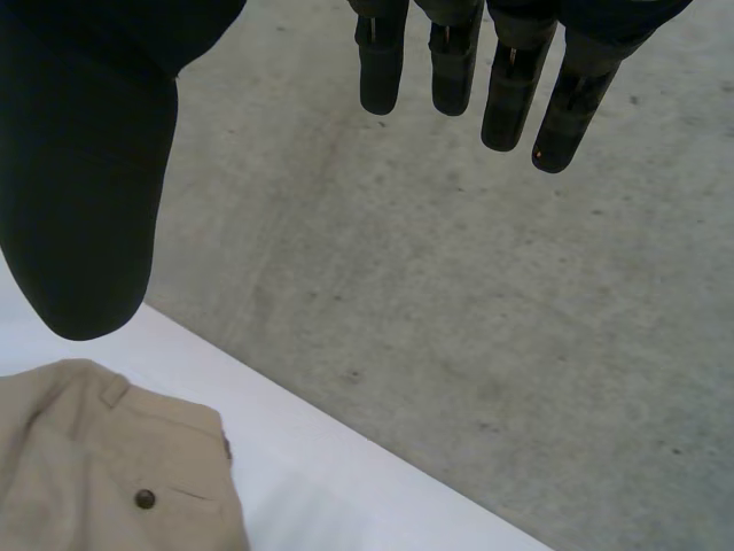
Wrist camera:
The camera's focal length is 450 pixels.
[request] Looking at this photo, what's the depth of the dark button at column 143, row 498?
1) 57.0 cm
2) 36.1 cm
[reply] 2)
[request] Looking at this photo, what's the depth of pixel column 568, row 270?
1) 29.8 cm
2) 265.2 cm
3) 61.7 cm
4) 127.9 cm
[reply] 3)
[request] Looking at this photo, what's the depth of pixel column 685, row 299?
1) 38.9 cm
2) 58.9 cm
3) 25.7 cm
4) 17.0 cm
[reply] 2)
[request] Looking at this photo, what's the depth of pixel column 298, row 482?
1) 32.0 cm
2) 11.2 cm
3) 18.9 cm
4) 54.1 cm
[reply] 4)
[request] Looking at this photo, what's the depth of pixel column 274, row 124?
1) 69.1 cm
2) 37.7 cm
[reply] 1)
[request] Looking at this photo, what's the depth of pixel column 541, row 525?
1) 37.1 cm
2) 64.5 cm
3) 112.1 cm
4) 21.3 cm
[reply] 2)
